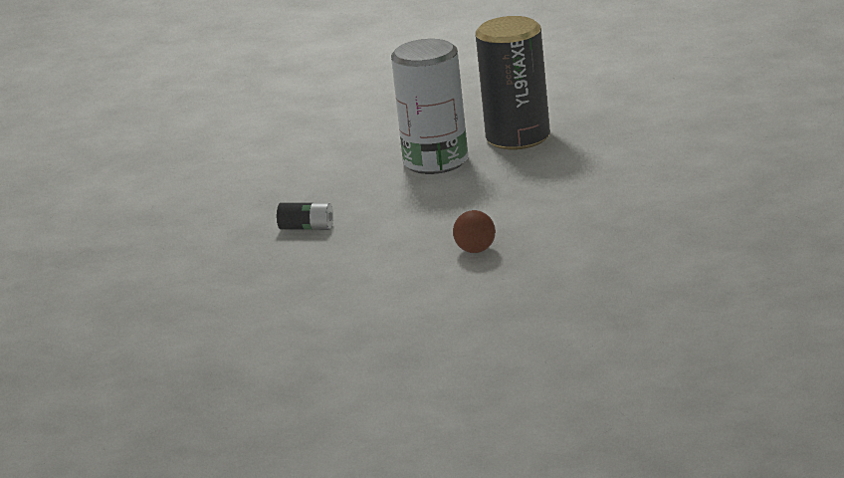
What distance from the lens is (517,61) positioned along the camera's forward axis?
274.1cm

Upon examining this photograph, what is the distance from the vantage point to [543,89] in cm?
277.4

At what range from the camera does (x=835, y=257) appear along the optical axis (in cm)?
248.8

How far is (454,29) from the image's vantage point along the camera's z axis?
10.220 ft

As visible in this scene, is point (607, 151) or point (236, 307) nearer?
point (236, 307)

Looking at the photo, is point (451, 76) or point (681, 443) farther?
point (451, 76)

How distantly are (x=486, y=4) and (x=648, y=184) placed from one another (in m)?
0.57

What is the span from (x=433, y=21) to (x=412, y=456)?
1.00m

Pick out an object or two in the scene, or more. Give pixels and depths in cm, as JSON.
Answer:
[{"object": "battery", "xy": [305, 216], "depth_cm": 264.3}]

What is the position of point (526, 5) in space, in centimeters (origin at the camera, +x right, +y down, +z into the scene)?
(11.9, -26.7, 316.2)

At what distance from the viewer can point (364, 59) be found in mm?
3058

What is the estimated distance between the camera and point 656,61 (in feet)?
9.73

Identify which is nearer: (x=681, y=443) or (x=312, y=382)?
(x=681, y=443)

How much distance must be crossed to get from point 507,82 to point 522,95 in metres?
0.02

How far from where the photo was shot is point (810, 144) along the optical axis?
272.2 centimetres

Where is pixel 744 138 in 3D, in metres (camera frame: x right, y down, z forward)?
(0.322, -0.100, 2.752)

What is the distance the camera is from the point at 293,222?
104.25 inches

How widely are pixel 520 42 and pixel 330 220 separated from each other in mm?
269
